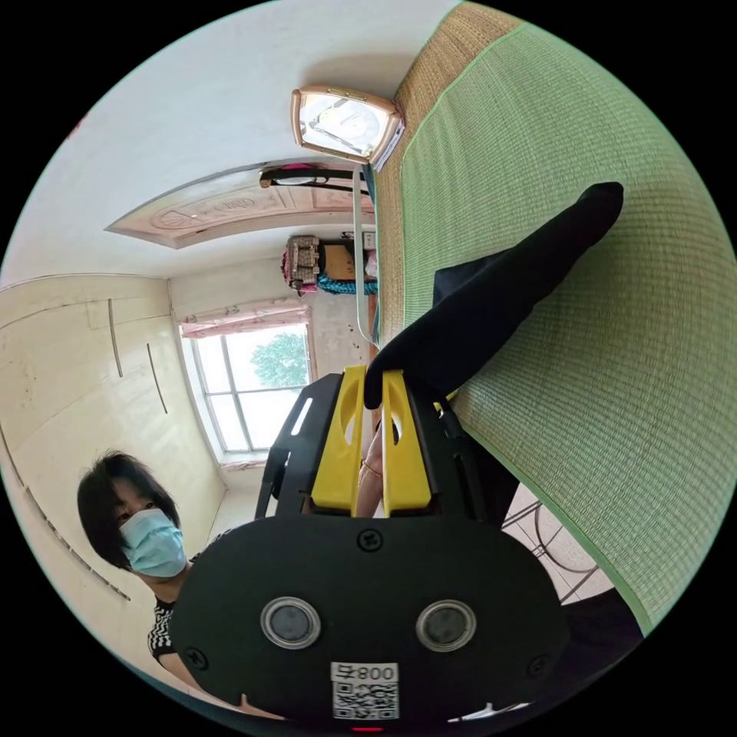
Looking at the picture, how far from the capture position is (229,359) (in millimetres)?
3043

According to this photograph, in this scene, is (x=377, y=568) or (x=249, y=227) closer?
(x=377, y=568)

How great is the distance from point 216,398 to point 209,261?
2.302 meters

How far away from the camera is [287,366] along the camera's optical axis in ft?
10.707

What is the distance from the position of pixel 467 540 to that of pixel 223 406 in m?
4.257

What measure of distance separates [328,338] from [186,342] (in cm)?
236.9

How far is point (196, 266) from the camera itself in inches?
82.38

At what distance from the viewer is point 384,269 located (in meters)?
0.799

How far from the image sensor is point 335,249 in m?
2.085

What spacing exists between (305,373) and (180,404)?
220.0cm

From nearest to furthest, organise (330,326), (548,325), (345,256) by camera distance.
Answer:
(548,325)
(345,256)
(330,326)

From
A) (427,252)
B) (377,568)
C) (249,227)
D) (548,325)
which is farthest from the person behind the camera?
(249,227)

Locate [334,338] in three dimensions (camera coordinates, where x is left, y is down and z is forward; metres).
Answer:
(0.531, -0.531, 3.087)

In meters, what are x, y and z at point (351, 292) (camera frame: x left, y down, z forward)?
(0.244, -1.035, 2.568)

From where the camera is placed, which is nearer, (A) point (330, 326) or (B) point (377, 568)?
(B) point (377, 568)

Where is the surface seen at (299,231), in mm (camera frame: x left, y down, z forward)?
(691, -1396, 1767)

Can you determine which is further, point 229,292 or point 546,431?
point 229,292

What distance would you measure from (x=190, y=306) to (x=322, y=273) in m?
2.195

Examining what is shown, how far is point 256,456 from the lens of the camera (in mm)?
3628

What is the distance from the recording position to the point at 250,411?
3.444m

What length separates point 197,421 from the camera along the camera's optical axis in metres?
3.076

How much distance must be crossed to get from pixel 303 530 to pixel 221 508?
16.299 feet

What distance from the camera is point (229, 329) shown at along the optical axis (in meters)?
2.694
